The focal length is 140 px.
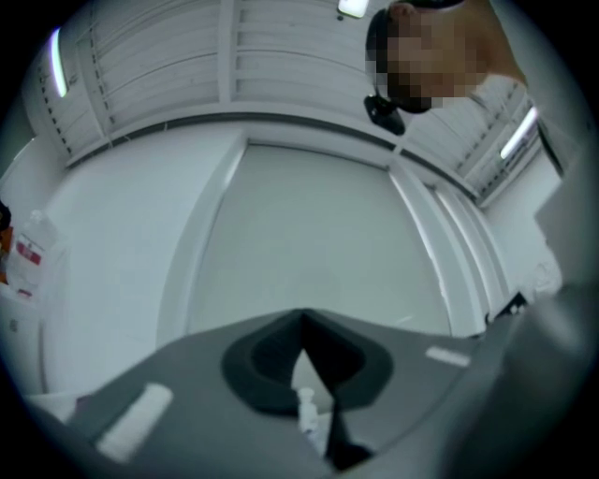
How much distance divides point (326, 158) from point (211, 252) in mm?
1232

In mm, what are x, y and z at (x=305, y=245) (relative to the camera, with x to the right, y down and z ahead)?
(23, 27, 672)

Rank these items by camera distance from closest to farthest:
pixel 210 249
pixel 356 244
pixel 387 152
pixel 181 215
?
1. pixel 181 215
2. pixel 210 249
3. pixel 356 244
4. pixel 387 152

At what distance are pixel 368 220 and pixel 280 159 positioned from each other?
2.714ft

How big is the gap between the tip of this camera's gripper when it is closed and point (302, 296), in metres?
0.47

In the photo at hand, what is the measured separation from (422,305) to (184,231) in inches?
47.67

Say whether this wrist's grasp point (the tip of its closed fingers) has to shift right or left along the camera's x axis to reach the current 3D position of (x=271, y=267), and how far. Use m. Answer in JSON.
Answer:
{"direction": "left", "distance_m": 0.130}

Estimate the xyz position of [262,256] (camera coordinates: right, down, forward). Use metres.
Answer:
(-0.167, 0.074, 0.601)

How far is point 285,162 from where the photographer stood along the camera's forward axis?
104.4cm

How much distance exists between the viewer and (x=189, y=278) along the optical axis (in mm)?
467

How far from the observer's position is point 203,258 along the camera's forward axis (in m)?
0.54

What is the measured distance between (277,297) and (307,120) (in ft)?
5.55

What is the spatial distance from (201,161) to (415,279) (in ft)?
4.68

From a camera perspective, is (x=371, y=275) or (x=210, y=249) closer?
(x=210, y=249)

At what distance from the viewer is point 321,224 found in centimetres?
76.1

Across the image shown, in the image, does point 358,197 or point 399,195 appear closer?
point 358,197

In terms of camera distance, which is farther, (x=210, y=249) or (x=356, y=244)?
(x=356, y=244)

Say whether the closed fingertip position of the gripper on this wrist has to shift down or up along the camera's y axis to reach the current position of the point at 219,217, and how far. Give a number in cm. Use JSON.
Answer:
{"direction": "up", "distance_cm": 17.0}

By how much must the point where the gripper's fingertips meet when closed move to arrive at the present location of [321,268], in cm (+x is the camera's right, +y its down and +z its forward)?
(8.6, 7.4, 51.7)

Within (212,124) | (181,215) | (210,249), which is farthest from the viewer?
(212,124)

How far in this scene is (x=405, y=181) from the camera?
1.17 meters

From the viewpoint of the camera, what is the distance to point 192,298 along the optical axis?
449 millimetres

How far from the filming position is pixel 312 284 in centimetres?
57.6

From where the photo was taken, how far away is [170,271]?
1.178ft

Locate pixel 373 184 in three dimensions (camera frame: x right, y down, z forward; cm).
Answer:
(65.9, -50.0, 114.2)

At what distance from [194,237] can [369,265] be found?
82.9cm

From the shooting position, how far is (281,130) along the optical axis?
3.598ft
